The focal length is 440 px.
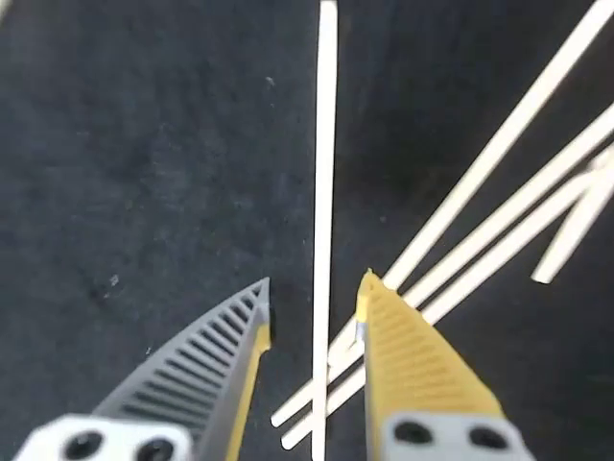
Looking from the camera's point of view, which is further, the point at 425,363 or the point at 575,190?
the point at 575,190

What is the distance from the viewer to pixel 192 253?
164 millimetres

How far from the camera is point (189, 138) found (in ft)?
0.47

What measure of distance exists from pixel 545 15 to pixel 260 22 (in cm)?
8.4

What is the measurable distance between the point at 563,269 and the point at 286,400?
129mm

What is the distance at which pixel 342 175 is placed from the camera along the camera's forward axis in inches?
5.92

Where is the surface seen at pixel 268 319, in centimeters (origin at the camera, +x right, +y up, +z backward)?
(-0.8, -2.7, -12.3)

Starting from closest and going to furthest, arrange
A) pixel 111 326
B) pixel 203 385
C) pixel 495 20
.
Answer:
pixel 203 385 → pixel 495 20 → pixel 111 326

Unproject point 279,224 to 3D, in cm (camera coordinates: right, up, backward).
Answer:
(-0.6, 0.0, -15.9)

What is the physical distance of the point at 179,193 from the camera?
15.3 centimetres

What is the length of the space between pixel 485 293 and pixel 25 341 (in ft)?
0.63

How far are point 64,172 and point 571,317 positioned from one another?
20.2cm

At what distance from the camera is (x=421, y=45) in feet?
0.43

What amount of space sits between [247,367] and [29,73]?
0.366ft

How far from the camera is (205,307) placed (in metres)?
0.18

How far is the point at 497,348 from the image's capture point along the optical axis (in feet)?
0.61

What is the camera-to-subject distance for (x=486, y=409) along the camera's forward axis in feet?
0.28

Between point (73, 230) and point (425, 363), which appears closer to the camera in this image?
point (425, 363)

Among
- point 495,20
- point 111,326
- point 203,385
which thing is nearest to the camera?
point 203,385

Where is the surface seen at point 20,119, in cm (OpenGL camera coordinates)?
(-8.9, 3.4, -14.1)

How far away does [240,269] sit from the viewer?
0.549ft

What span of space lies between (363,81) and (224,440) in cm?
10.7
